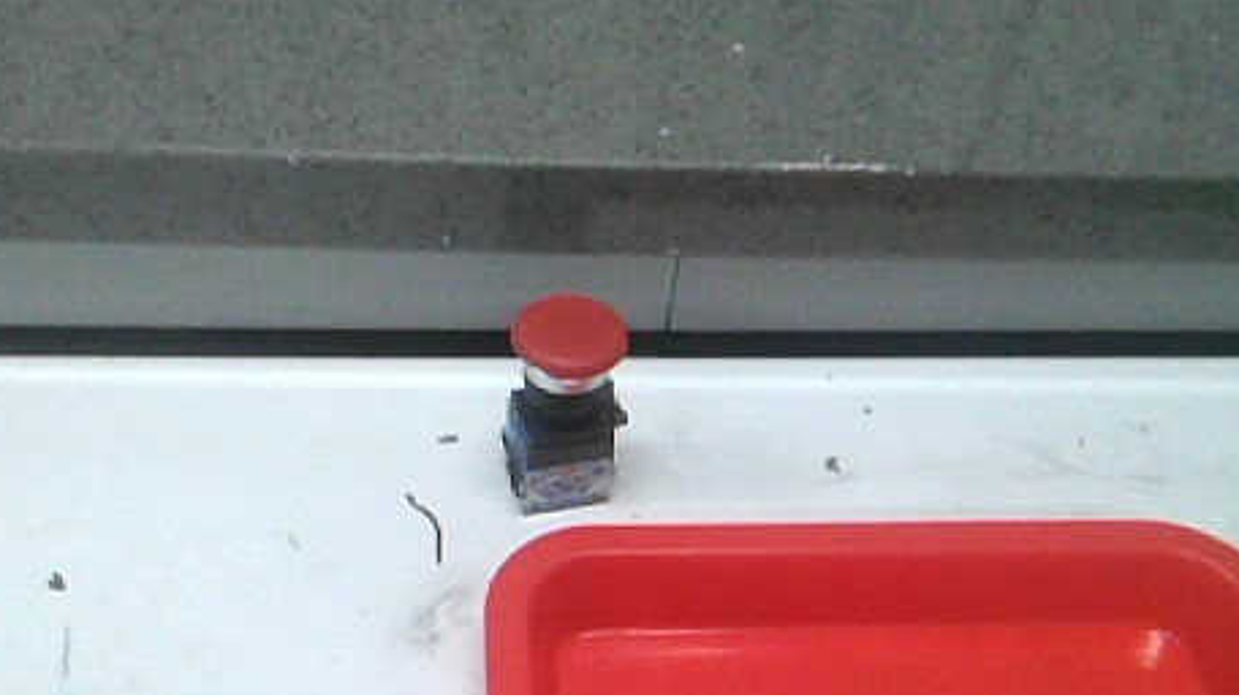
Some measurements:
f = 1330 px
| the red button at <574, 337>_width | 0.036 meters |
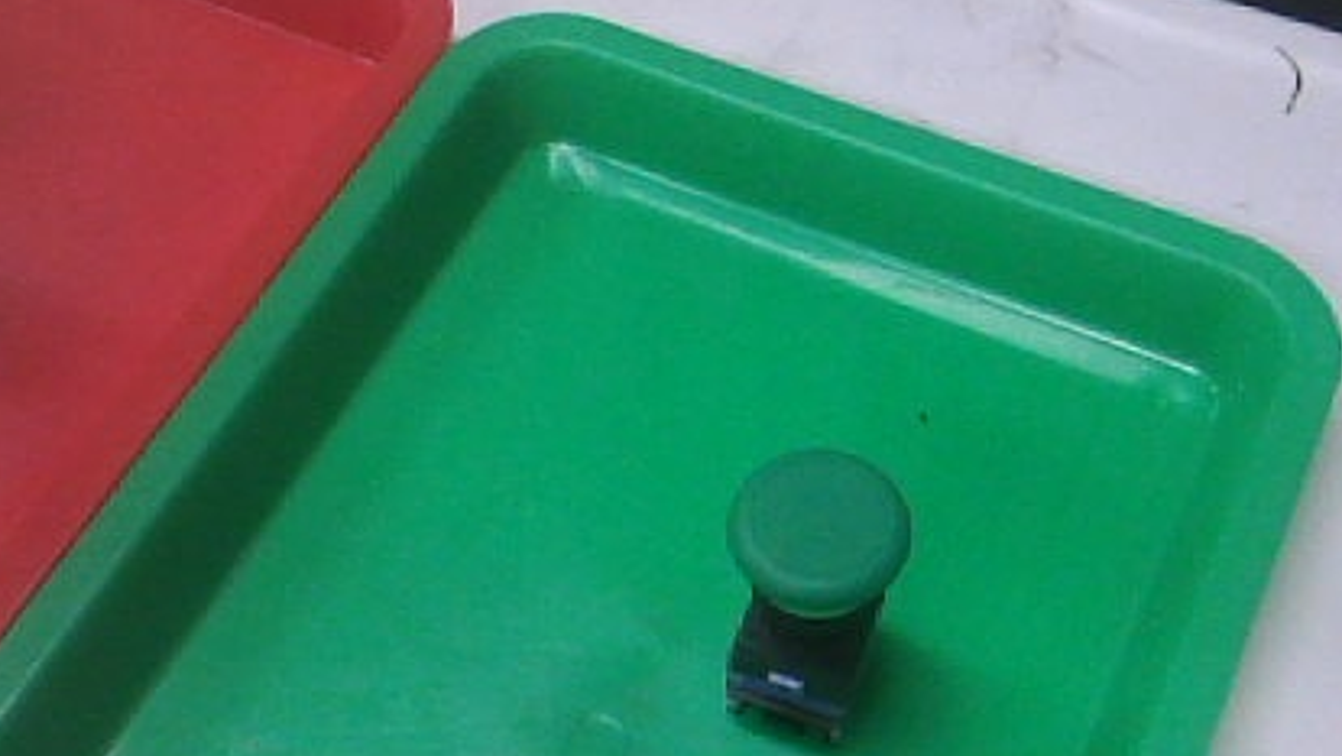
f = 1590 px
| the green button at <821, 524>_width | 0.037 meters |
